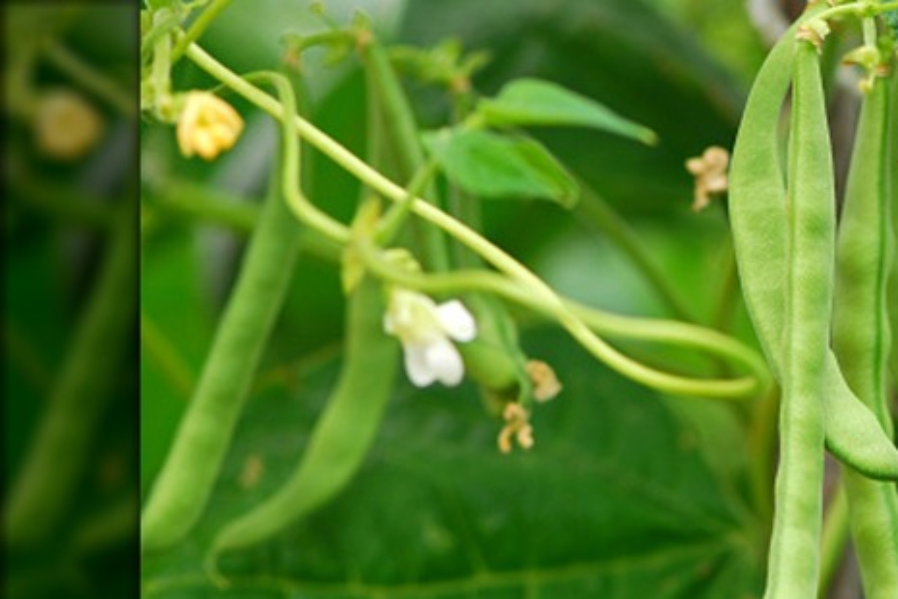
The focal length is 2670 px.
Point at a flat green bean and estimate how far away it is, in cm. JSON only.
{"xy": [885, 511], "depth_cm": 49.9}
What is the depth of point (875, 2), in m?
0.482
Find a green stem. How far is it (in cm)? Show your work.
Location: (462, 234)
Edge pixels: (188, 53), (748, 393)
Apparent size = √((748 − 188)² + (393 − 53)²) = 655 px
Physical size ≈ 13.1 cm
Distance from the camera = focal length × physical size / apparent size = 2670 × 13.1 / 655 = 53.4 cm
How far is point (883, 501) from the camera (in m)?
0.499
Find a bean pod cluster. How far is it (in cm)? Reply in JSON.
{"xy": [844, 395], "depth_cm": 48.3}
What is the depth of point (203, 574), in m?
0.611
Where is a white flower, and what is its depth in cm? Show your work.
Location: (429, 335)
Edge pixels: (400, 288), (458, 383)
Apparent size = √((458 − 400)² + (383 − 288)²) = 111 px
Physical size ≈ 2.2 cm
Distance from the camera = focal length × physical size / apparent size = 2670 × 2.2 / 111 = 52.9 cm
